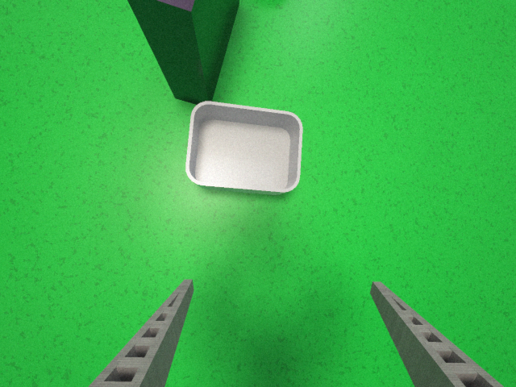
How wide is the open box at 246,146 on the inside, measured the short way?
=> 2.4 inches.
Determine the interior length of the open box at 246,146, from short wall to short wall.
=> 3.3 inches.
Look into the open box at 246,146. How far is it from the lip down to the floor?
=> 1.1 inches.
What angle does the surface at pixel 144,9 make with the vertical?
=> 0°.
